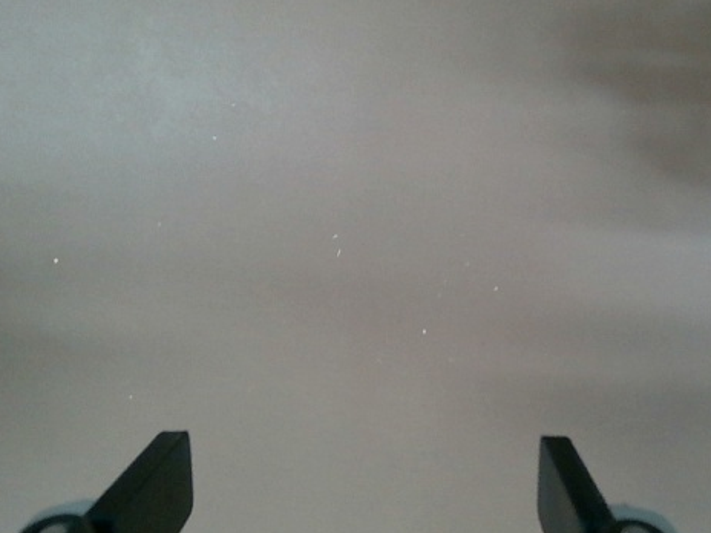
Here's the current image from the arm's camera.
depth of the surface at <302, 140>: 54.2 centimetres
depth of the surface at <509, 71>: 51.1 centimetres
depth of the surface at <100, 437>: 61.0 centimetres
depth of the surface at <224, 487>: 60.4 centimetres
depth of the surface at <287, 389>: 58.2 centimetres
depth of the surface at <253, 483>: 60.1 centimetres
